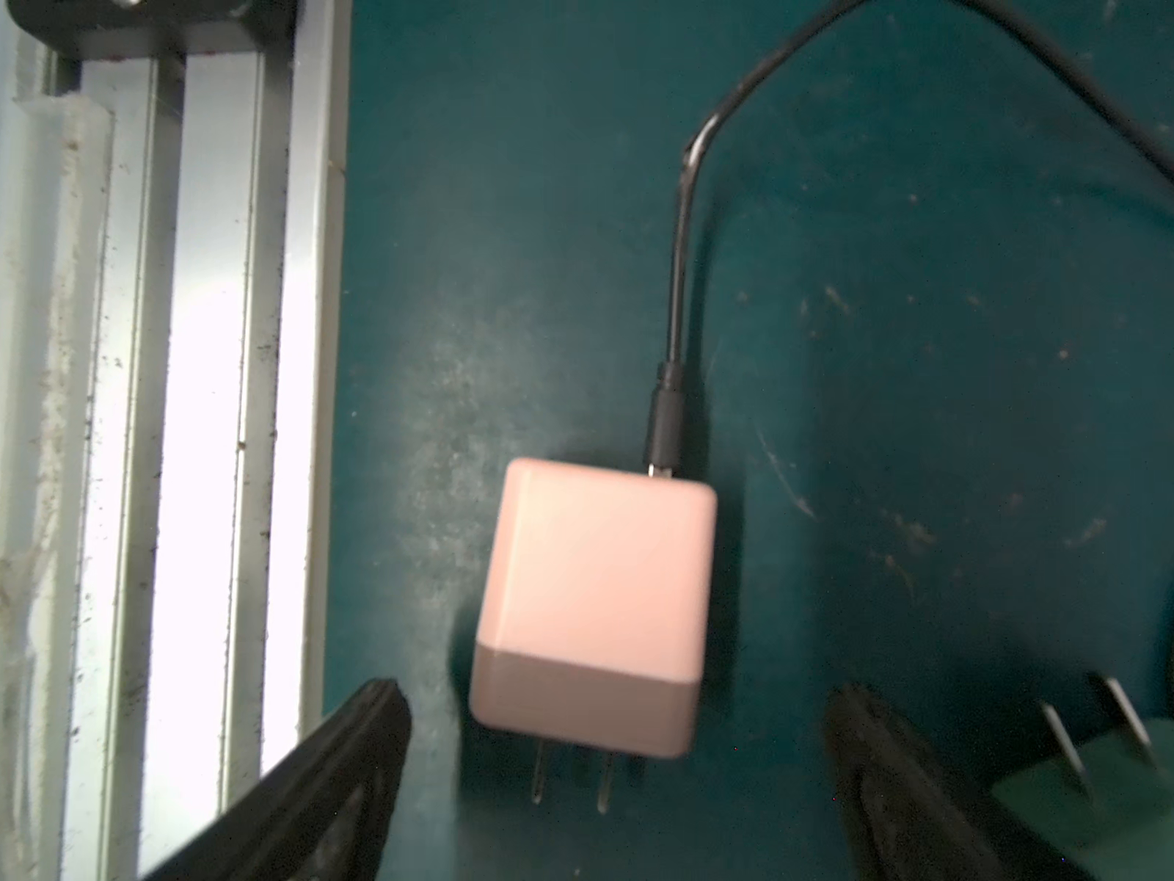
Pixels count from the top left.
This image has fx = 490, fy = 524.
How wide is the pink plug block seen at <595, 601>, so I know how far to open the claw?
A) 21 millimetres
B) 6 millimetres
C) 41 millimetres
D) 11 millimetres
C
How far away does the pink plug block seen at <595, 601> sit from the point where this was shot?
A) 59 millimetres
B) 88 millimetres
B
